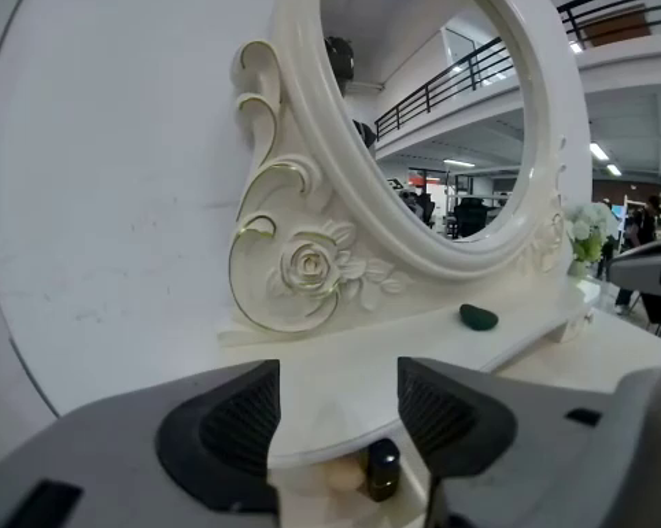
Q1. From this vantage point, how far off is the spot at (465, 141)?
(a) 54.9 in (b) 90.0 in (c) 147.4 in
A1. c

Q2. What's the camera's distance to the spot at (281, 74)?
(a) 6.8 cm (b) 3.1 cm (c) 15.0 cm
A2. c

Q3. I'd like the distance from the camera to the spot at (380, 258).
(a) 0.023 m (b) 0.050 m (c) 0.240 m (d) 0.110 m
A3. c

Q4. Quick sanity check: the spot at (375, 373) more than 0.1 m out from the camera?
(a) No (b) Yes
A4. b

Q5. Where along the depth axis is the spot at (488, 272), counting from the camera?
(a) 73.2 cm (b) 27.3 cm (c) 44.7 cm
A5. b

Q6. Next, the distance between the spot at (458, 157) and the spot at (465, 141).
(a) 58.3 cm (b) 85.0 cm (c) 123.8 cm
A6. a

